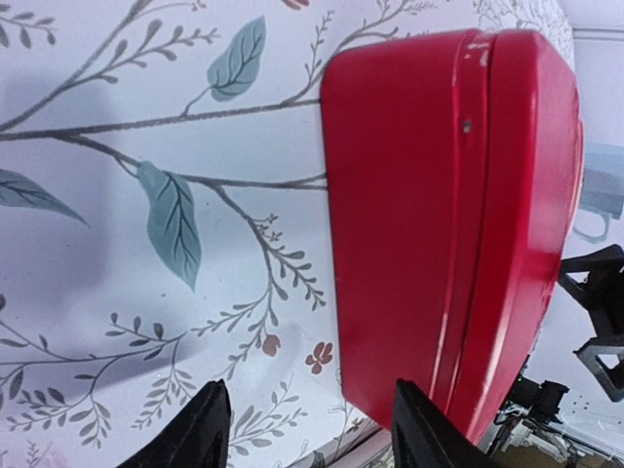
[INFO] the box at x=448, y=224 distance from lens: 87 millimeters
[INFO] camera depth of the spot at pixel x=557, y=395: 497 millimeters
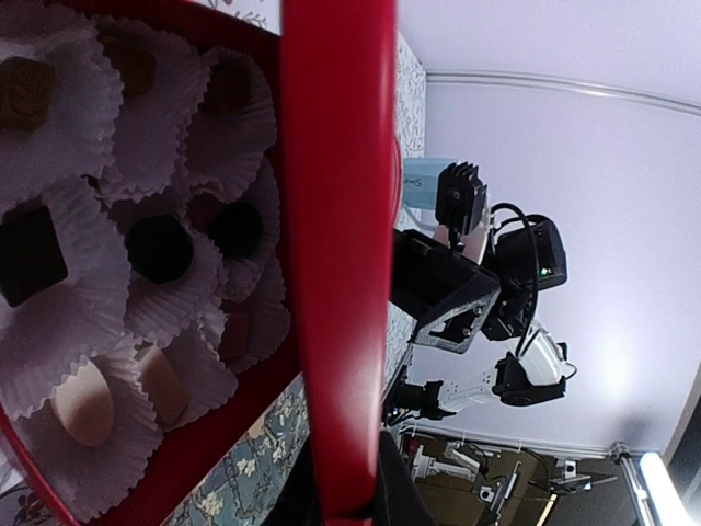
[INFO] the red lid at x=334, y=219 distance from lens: 42 millimeters
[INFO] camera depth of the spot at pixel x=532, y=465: 954 millimeters
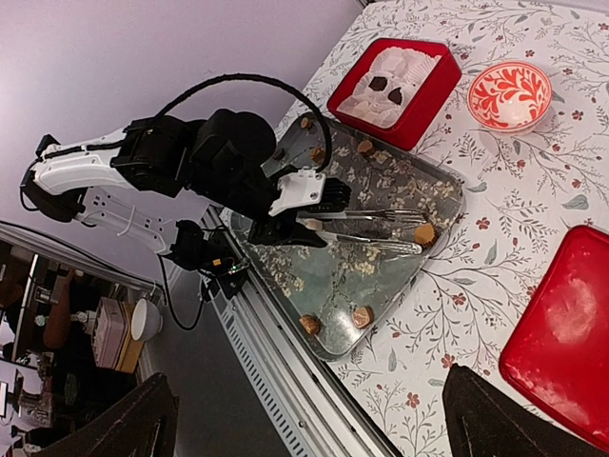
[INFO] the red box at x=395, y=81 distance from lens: 516 millimeters
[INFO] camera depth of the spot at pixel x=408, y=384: 344 millimeters
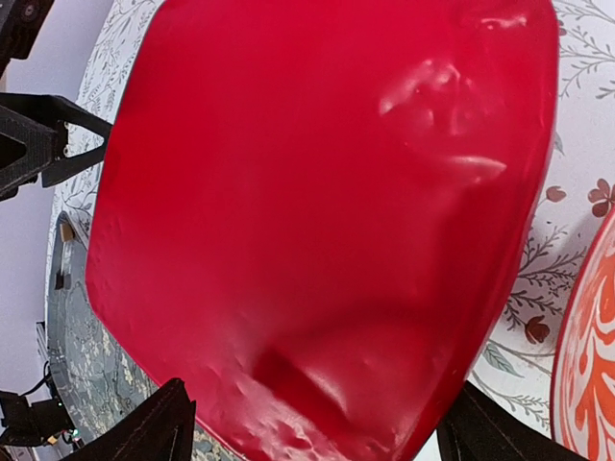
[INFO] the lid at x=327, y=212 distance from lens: 83 millimeters
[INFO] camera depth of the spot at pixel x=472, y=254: 67 millimeters
